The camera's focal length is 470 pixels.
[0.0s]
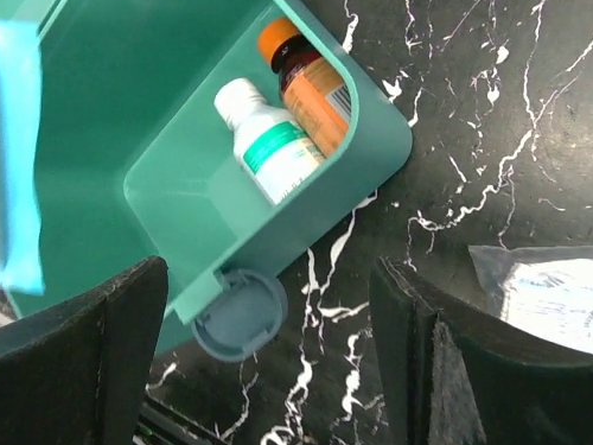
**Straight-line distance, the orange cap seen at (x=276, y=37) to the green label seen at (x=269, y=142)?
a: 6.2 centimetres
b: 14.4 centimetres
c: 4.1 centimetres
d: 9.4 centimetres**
a

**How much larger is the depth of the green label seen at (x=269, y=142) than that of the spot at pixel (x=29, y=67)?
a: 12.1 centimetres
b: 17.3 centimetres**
a

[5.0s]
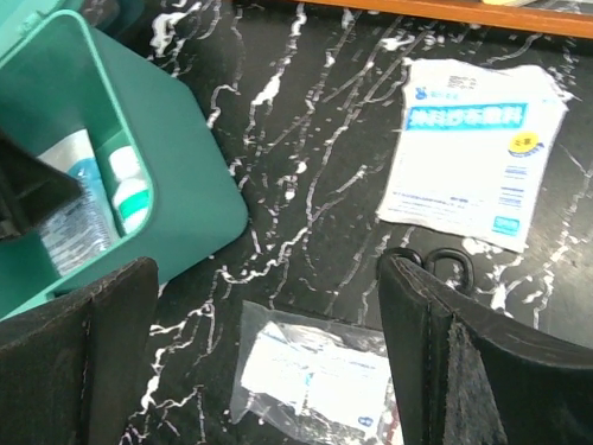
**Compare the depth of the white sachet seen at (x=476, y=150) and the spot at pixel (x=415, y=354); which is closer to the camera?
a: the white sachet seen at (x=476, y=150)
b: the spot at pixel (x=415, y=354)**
b

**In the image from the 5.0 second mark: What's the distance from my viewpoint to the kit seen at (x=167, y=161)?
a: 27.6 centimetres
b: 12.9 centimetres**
a

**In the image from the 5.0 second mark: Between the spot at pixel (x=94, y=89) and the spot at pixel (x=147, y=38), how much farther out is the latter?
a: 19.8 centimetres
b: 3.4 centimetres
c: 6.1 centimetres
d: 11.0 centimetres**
c

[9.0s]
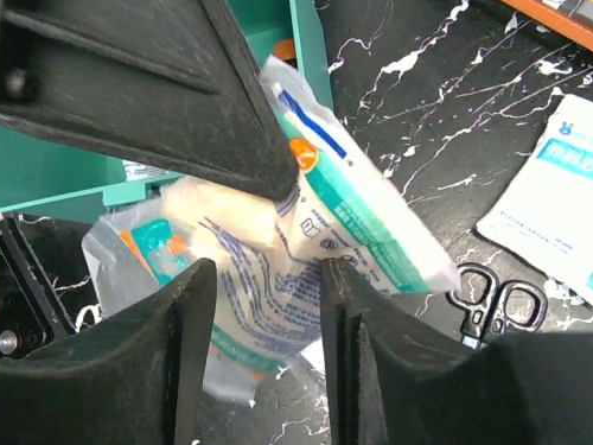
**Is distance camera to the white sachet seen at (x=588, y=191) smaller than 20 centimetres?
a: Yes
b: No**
b

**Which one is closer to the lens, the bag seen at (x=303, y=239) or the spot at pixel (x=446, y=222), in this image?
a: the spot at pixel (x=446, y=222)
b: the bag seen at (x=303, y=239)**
b

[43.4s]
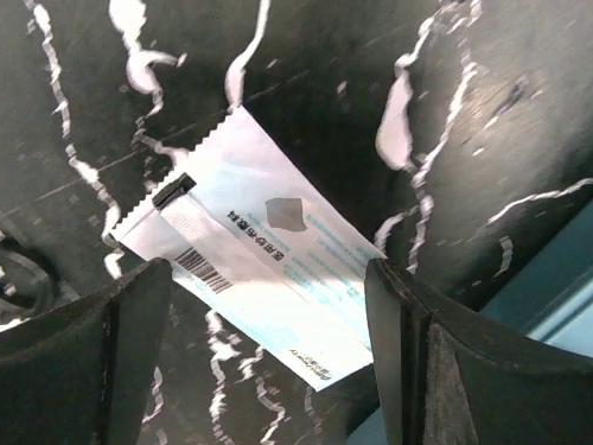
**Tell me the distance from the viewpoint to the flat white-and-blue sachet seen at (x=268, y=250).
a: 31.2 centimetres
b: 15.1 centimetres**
b

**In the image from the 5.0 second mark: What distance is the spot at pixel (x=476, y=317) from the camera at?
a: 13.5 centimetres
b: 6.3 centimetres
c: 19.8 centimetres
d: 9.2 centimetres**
d

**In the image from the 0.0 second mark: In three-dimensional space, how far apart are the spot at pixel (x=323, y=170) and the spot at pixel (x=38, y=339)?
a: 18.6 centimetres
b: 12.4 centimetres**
b

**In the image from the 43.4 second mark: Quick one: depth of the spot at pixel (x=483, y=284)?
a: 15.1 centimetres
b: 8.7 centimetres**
a

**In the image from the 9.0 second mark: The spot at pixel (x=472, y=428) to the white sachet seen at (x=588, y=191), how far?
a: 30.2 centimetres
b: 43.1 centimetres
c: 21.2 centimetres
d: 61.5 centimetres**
a

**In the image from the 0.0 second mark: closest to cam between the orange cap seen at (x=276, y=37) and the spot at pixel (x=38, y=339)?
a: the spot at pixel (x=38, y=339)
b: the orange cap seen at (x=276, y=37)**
a

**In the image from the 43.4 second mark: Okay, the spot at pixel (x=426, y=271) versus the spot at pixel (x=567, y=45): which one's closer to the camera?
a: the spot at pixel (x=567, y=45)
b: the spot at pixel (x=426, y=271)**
a

